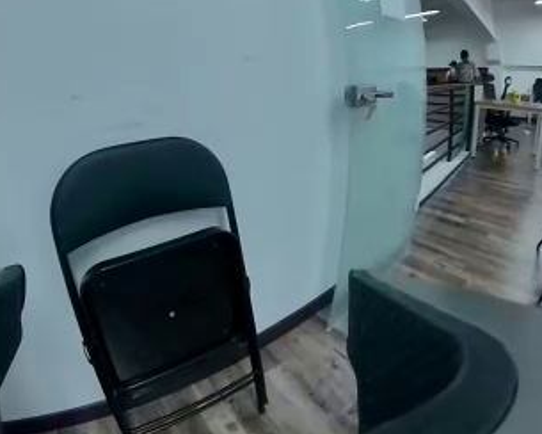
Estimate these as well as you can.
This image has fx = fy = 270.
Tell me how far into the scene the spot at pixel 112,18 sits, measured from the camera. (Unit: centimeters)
40.3 centimeters.

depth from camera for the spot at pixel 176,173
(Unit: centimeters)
60.4 centimeters.

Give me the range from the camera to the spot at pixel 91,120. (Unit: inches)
18.1 inches.

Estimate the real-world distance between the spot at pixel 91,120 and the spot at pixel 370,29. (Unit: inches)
40.5 inches.

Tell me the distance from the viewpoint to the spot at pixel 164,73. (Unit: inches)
21.1 inches.

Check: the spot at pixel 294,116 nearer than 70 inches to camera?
Yes.

